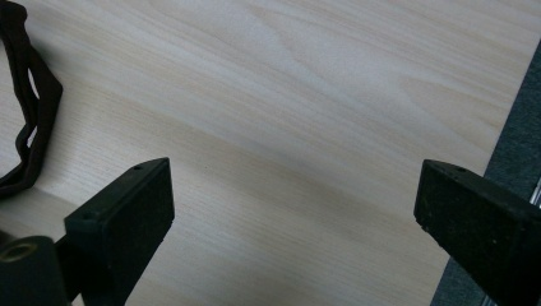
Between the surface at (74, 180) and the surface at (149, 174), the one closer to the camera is the surface at (149, 174).
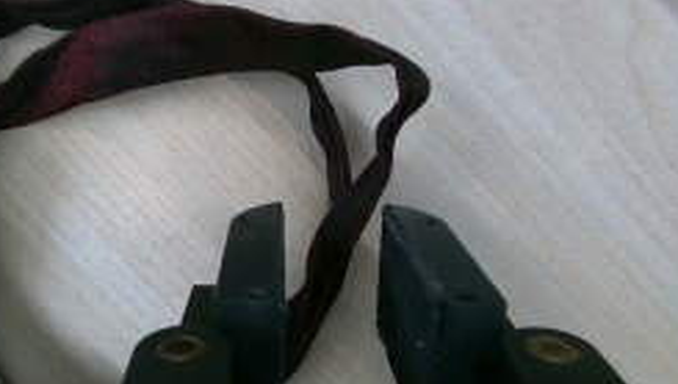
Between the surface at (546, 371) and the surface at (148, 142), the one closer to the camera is the surface at (546, 371).
